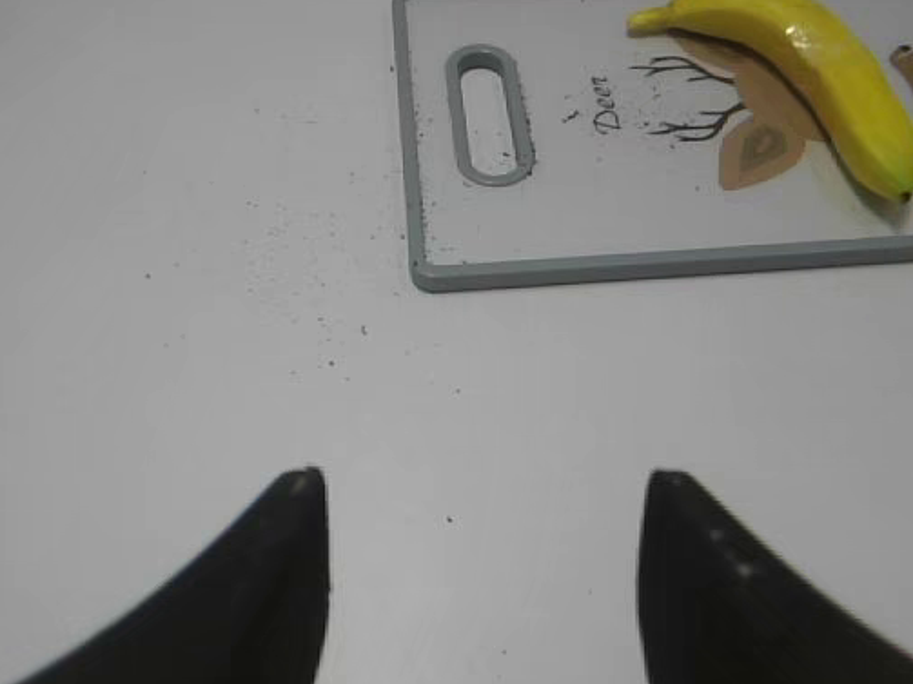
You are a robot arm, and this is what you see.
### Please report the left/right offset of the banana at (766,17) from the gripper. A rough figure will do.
Estimate: 15 centimeters to the right.

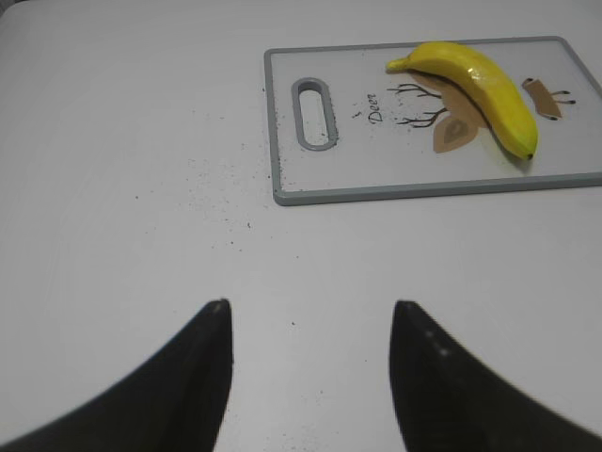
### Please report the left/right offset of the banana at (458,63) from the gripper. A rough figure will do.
Estimate: 15 centimeters to the right.

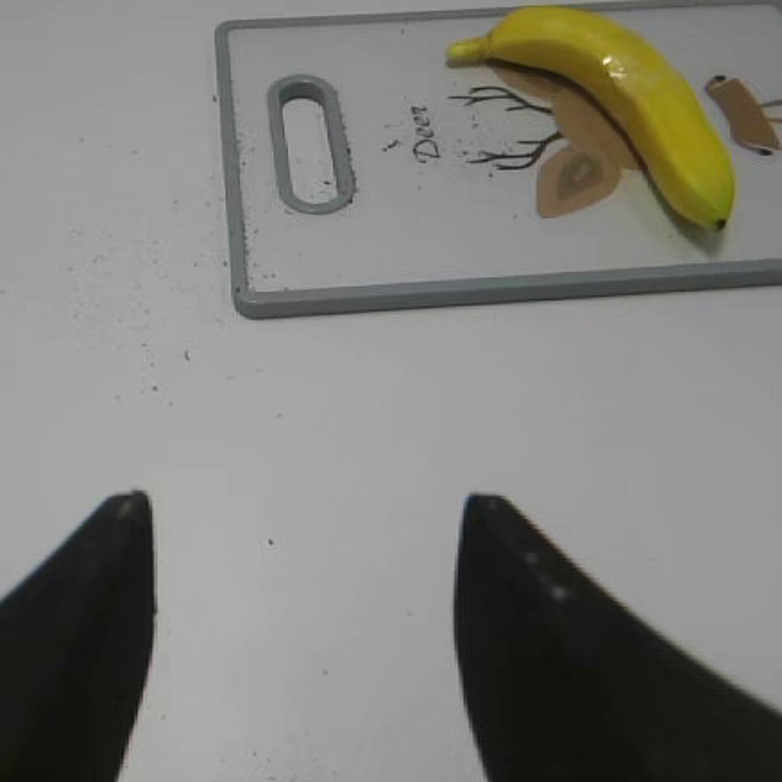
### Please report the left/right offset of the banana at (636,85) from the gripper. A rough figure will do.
Estimate: 17 centimeters to the right.

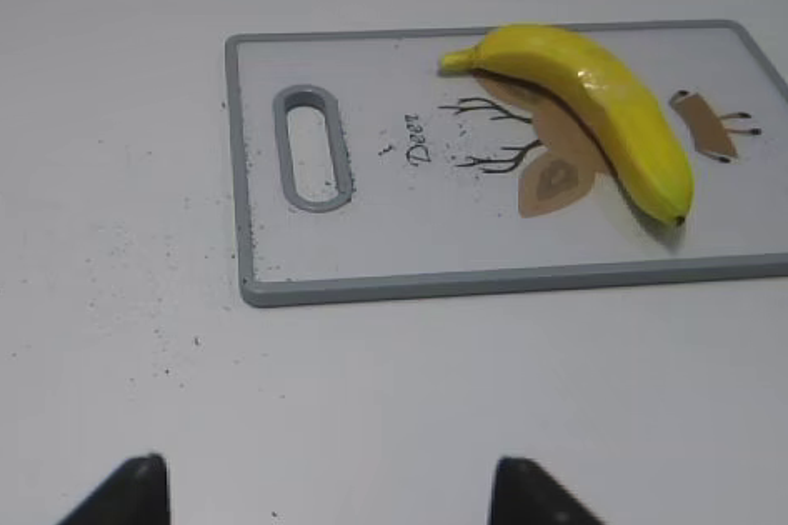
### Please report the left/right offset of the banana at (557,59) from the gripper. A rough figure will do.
Estimate: 14 centimeters to the right.

